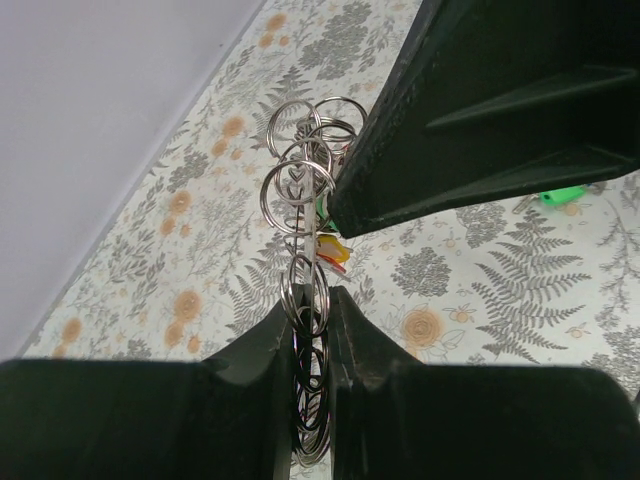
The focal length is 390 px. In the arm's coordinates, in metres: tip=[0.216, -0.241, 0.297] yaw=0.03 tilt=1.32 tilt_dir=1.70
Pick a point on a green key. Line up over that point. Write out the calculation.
Green key: pixel (556, 199)
Going straight down, the gripper lands at: (418, 373)
Gap right in the picture ≈ 0.157 m
Gap up in the picture ≈ 0.156 m
Picture right, in the arm's axes = (cos(yaw), sin(yaw)) = (cos(0.03), sin(0.03)) = (1.000, 0.030)
Picture up, in the arm's axes = (-sin(yaw), cos(yaw)) = (-0.030, 1.000)
Move = gap right · picture right + gap up · picture up = 0.157 · (1.000, 0.030) + 0.156 · (-0.030, 1.000) = (0.152, 0.161) m
Target = tip + move = (0.216, -0.241) + (0.152, 0.161) = (0.368, -0.080) m
Distance to move = √(0.152² + 0.161²) = 0.221 m
Lined up already (within 0.02 m)? 0.221 ≥ 0.02, so no
